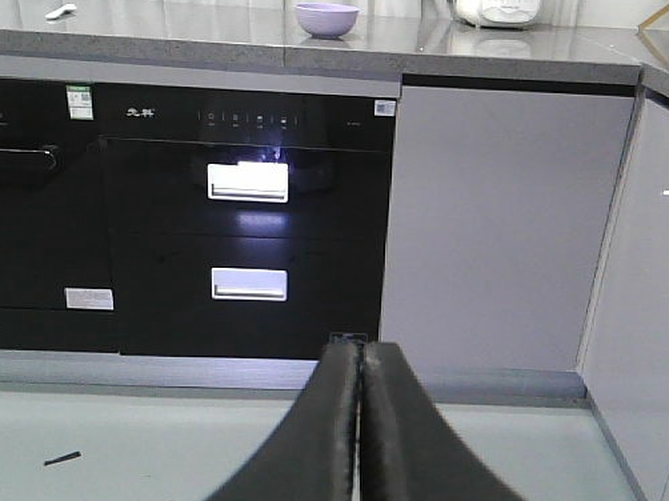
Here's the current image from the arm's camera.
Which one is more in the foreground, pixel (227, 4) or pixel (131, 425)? pixel (131, 425)
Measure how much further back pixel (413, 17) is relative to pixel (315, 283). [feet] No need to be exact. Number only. 1
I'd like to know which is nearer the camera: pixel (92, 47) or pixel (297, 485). pixel (297, 485)
